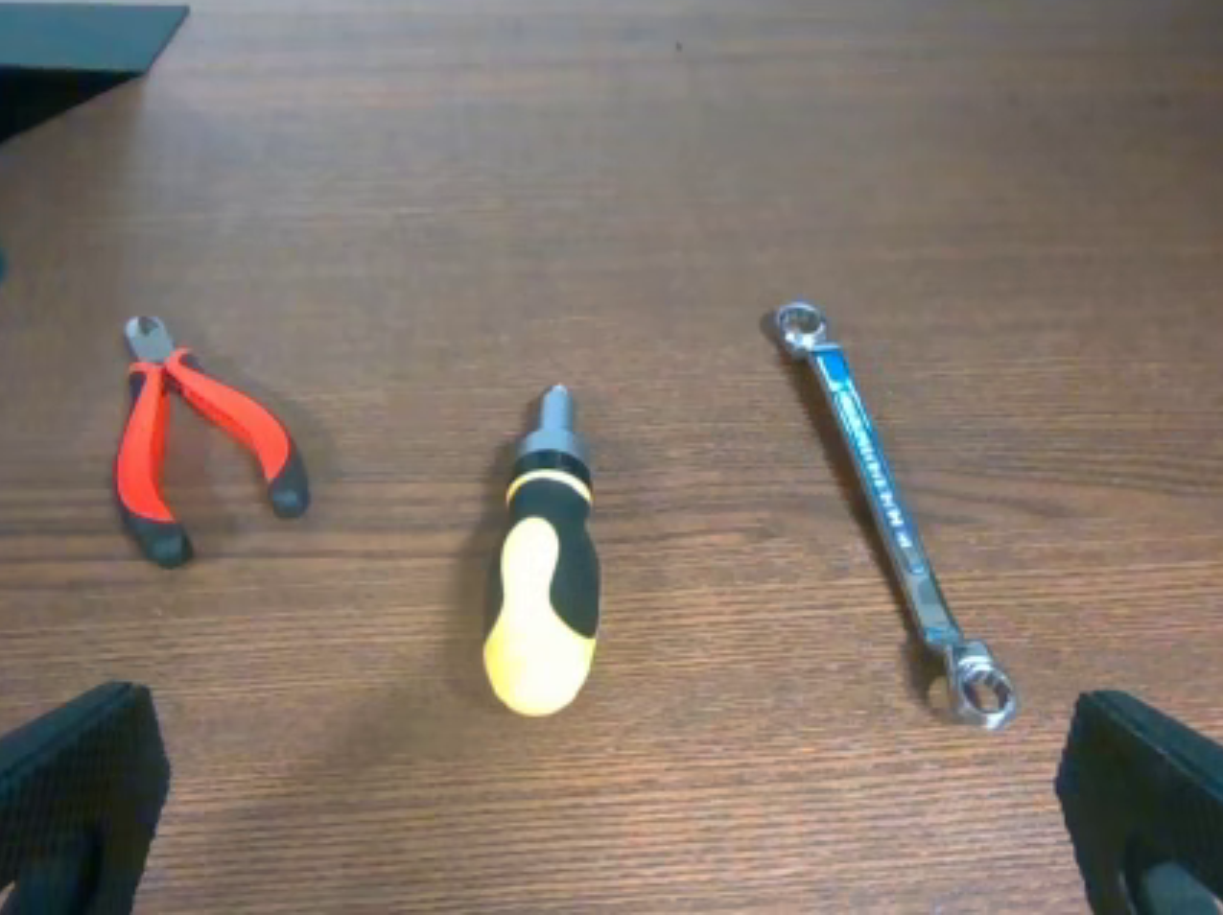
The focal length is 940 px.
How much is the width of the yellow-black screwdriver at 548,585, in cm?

The yellow-black screwdriver at 548,585: about 2.5 centimetres.

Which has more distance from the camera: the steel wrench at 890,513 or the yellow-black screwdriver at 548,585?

The steel wrench.

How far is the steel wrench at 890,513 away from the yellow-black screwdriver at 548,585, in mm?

Close to 113 millimetres.

